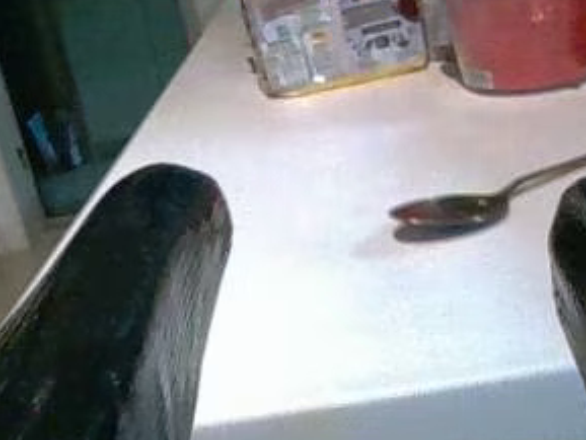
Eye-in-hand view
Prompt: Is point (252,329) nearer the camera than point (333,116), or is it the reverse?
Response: Point (252,329)

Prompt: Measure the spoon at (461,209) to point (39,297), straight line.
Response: About 35.0 cm

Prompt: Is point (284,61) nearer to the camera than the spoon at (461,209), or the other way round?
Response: The spoon at (461,209)

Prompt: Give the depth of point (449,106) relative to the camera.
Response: About 58.2 cm

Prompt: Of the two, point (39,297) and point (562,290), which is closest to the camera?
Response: Point (39,297)

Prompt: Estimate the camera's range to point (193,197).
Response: About 9.3 cm

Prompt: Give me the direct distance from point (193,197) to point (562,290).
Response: About 4.7 cm

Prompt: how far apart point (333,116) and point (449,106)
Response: About 8.7 cm

